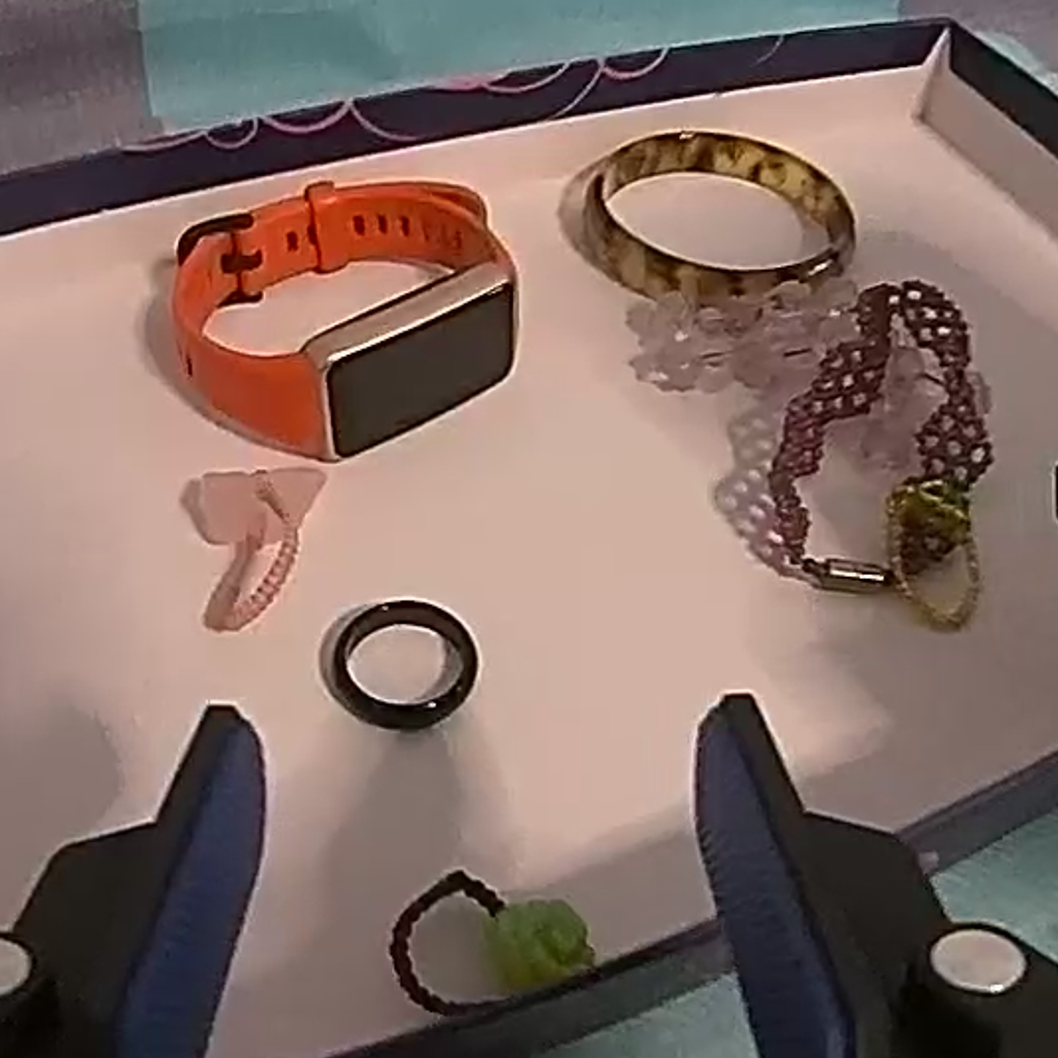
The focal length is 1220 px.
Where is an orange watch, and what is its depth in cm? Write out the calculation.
Location: (424, 349)
Opposite edges: (184, 369), (509, 263)
Size in the image = sqrt((509 - 184)^2 + (369 - 263)^2) = 342 px
Actual size: about 6.2 cm
Depth = focal length * actual size / size in the image = 1220 * 6.2 / 342 = 22.1 cm
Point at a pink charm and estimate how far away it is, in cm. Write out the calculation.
Location: (248, 510)
Opposite edges: (253, 471), (266, 607)
Size in the image = sqrt((266 - 253)^2 + (607 - 471)^2) = 137 px
Actual size: about 2.3 cm
Depth = focal length * actual size / size in the image = 1220 * 2.3 / 137 = 20.5 cm
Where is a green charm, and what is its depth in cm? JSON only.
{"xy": [535, 940], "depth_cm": 14.7}
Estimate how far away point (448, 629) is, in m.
0.19
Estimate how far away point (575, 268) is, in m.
0.26
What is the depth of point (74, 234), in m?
0.24
